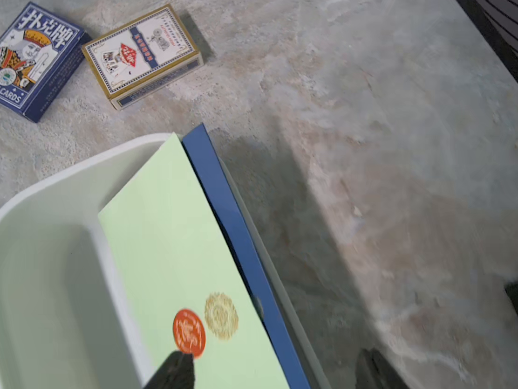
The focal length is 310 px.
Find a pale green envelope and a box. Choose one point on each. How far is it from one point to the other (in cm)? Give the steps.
Pale green envelope: pixel (175, 265), depth ≈ 19.5 cm
Box: pixel (33, 59), depth ≈ 25.9 cm
Difference across the image ≈ 20.0 cm
Depth difference = 25.9 − 19.5 = 6.4 cm
Total distance = √(difference across the image² + depth difference²) = √(20.0² + 6.4²) = 21.0 cm
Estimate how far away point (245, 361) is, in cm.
16.8
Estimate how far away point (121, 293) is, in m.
0.235
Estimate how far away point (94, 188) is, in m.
0.222
